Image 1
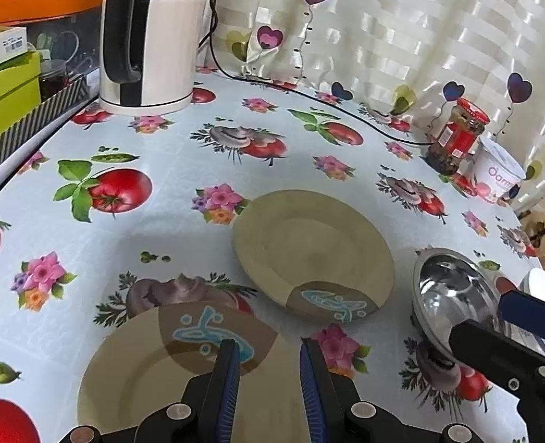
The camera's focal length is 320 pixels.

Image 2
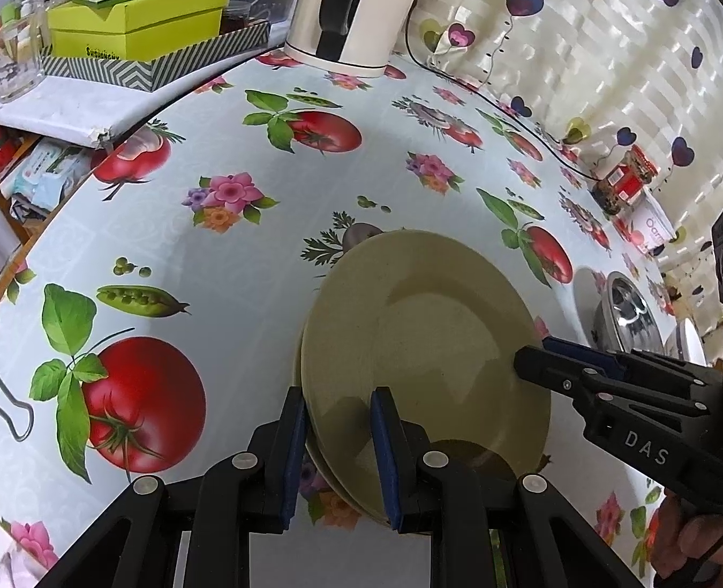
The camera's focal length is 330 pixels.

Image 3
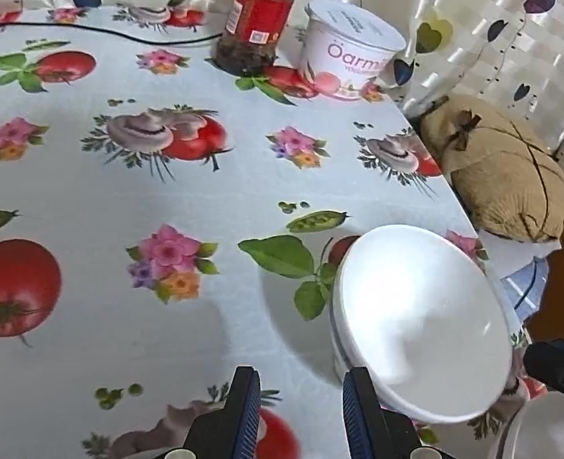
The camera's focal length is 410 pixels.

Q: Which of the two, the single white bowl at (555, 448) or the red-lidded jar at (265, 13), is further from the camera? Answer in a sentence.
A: The red-lidded jar, it's more distant.
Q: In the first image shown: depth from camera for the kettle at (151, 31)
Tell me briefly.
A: About 31.9 centimetres.
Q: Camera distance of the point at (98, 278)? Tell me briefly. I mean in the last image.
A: Looks like 22.7 centimetres.
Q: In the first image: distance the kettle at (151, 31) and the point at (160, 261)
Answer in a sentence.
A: It's about 28.1 centimetres.
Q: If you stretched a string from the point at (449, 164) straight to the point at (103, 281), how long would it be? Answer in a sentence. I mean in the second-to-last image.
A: I get 30.2 centimetres.
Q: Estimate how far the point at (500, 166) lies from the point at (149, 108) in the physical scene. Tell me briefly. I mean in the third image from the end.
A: Looks like 55.9 centimetres.
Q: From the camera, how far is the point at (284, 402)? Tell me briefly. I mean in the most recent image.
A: Depth: 21.5 centimetres.
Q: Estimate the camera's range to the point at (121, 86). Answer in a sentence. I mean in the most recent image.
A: It's roughly 35.0 centimetres from the lens.
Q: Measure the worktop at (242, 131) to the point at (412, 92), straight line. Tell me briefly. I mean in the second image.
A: About 26.1 centimetres, straight-line.
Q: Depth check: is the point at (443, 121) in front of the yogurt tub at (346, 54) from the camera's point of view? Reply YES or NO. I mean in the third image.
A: NO.
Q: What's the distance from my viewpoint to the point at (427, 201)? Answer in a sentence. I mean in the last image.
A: That's 37.4 centimetres.
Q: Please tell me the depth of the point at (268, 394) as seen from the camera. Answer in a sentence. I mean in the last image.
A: I'd estimate 21.5 centimetres.
